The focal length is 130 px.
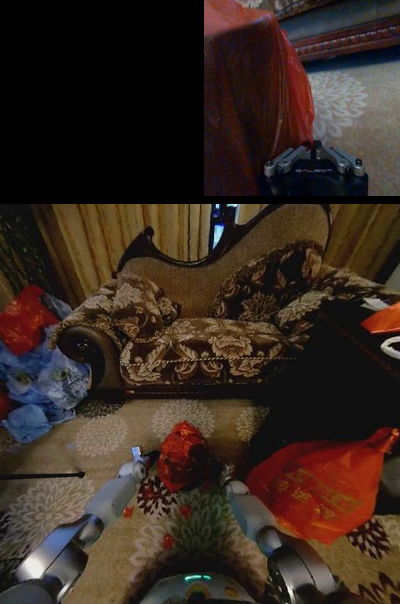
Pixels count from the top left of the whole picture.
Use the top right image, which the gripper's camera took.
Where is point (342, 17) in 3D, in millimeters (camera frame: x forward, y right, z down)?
(568, 173, -257)

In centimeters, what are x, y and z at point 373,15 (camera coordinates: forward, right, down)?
(52.9, 28.7, -24.6)

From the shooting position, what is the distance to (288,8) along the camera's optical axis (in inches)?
21.41

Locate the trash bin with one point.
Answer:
[207,135]

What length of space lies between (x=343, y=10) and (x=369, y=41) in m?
0.145

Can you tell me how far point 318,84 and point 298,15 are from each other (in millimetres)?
258

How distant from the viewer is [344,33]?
1.895 ft

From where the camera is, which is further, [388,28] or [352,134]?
[388,28]

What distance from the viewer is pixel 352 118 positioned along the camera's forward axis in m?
0.419

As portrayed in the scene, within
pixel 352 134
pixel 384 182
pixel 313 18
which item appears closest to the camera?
pixel 384 182

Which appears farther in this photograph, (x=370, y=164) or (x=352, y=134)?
(x=352, y=134)

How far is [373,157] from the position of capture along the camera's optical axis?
30.7 cm

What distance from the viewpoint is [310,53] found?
0.654 meters

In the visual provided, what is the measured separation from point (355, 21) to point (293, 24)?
0.280 metres

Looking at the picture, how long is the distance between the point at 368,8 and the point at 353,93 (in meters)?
0.261

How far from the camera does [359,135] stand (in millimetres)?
365

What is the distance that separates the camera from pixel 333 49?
610 millimetres

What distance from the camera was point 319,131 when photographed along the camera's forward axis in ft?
1.364
